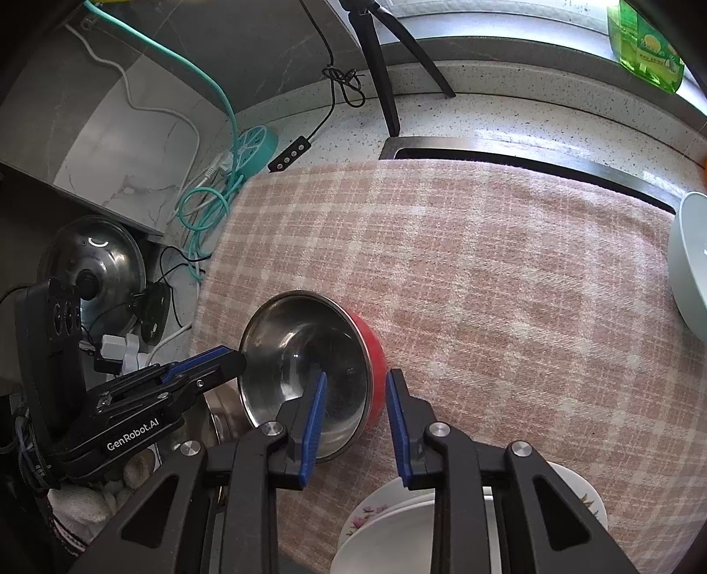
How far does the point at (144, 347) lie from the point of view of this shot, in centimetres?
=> approx. 44.6 centimetres
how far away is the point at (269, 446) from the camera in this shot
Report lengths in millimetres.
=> approx. 66 millimetres
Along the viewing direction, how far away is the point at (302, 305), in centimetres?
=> approx. 17.6 centimetres
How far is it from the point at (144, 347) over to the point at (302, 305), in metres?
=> approx. 0.504 metres
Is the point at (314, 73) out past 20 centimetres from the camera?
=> yep
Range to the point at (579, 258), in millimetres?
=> approx. 145 millimetres
